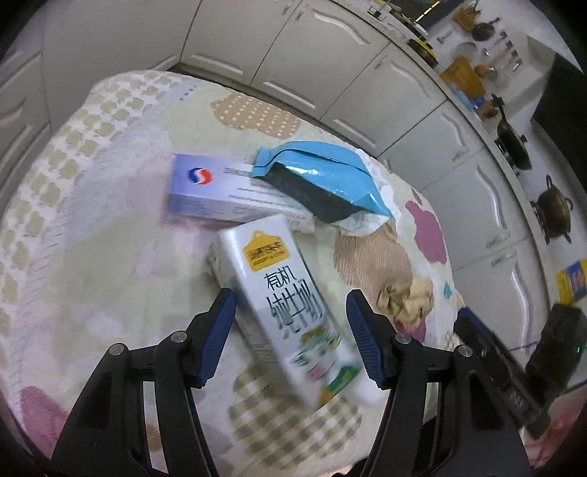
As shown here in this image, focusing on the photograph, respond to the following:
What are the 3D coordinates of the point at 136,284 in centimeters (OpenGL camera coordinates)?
(-9.7, -2.7, -11.7)

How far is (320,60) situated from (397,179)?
94.2cm

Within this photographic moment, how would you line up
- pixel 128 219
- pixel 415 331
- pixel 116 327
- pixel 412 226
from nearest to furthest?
pixel 116 327, pixel 128 219, pixel 415 331, pixel 412 226

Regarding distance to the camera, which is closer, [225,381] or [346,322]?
[225,381]

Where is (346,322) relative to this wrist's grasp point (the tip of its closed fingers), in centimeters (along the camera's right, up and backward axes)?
(4.8, -3.6, -5.1)

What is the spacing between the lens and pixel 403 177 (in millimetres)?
1093

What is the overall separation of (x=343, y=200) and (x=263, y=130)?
0.432 ft

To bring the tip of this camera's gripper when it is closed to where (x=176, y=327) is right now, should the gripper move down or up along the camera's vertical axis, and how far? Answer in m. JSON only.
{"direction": "down", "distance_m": 0.019}

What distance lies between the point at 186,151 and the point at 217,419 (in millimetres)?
207

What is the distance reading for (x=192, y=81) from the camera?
206mm

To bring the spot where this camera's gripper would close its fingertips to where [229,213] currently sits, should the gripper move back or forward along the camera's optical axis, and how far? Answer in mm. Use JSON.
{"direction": "forward", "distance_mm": 20}

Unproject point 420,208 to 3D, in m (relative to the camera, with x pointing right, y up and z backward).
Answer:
(0.227, 0.056, -0.349)

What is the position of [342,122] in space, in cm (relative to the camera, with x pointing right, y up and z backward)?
(30.6, 69.5, -117.9)

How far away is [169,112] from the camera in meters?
0.176

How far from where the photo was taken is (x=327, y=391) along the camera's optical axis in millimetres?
111

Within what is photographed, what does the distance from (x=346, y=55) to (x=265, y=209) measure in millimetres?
1129

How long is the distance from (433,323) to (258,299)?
0.263 metres

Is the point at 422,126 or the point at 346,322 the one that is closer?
the point at 346,322

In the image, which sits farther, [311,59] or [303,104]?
[303,104]

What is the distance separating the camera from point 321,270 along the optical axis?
190 mm

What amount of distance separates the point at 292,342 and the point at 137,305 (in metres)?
0.097

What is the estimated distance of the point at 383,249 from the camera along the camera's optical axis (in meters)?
0.246

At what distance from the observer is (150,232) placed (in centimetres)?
13.4

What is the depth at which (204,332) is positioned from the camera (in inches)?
3.14

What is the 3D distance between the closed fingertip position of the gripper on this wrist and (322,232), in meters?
0.093

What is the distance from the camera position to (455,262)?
0.694 m

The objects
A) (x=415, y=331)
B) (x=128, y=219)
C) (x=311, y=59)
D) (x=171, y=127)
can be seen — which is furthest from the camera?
(x=311, y=59)
